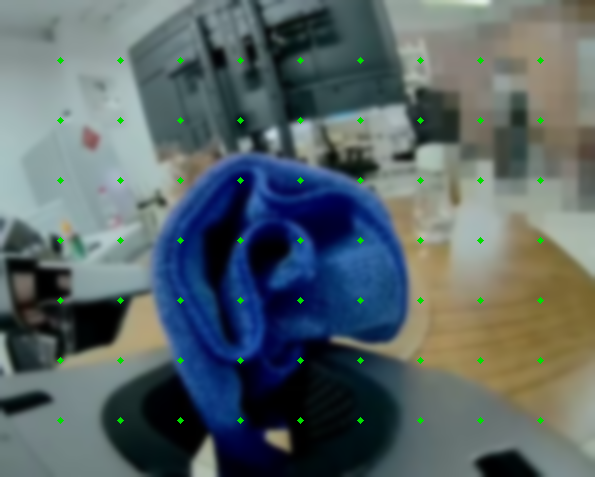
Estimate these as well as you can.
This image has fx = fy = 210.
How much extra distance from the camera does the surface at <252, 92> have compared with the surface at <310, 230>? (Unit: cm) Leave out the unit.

62.1

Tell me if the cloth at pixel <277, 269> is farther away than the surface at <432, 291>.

No.

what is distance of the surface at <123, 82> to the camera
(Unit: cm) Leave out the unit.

155.3

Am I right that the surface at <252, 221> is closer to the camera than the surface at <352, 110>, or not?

Yes.

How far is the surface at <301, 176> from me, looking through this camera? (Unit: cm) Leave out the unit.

6.9

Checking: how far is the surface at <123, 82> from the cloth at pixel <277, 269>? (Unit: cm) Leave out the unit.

300.4

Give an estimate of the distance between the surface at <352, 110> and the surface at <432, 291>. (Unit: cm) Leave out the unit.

65.7

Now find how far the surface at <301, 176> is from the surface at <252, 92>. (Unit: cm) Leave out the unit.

83.8

